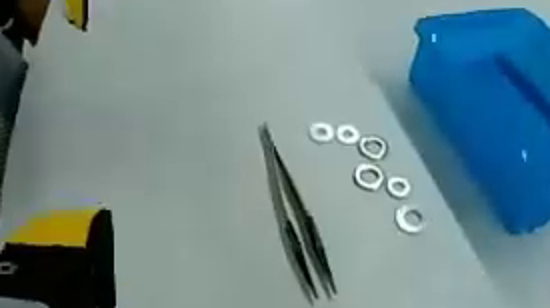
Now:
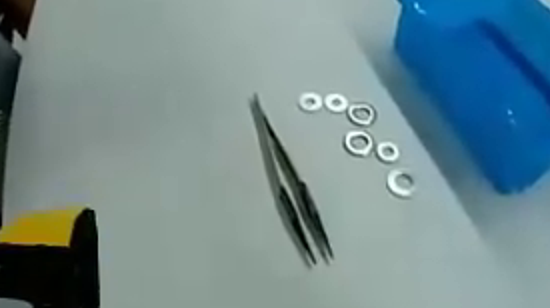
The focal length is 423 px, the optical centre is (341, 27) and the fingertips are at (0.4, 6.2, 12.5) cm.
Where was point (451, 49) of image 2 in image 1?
[466, 83]
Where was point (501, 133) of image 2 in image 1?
[513, 171]
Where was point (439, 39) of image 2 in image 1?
[455, 73]
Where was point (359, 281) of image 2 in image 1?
out of view
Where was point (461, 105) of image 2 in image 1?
[474, 141]
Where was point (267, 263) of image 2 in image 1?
[269, 294]
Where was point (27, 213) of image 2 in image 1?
[41, 213]
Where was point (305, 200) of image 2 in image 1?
[311, 234]
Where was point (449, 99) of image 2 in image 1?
[462, 134]
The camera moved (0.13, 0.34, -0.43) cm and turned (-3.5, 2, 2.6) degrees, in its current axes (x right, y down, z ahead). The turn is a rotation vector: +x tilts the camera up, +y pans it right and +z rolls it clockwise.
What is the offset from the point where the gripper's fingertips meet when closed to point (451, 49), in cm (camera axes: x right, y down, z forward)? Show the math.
Match in image 1: (466, 83)
Lens distortion: small
With the camera's turn undone = (466, 83) rotated by (3.5, -2, -2.6) degrees = (451, 51)
Parallax in y = 51 - 49 = 2 px, too small to triangulate
Depth ~ 26.6 cm
Right of the camera = (x - centre x) * depth / focal length = (451 - 341) * 26.6 / 423 = 6.9 cm
Down from the camera = (y - centre y) * depth / focal length = (49 - 27) * 26.6 / 423 = 1.4 cm
From the fingertips = (right, down, depth) - fingertips = (6.9, 1.4, 26.6) - (0.4, 6.2, 12.5) = (6.5, -4.8, 14.1) cm
Would closing now pinch that exact spot? no
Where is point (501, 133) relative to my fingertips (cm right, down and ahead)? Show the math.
Match in image 1: (513, 171)
Lens distortion: too large to triangulate
Depth ~ 23.2 cm
Right of the camera ~ 9.4 cm
Down from the camera ~ 6.2 cm
From the fingertips = (right, down, depth) - fingertips = (9.4, 6.2, 23.2) - (0.4, 6.2, 12.5) = (9.0, 0.0, 10.7) cm
Would closing now pinch that exact spot? no
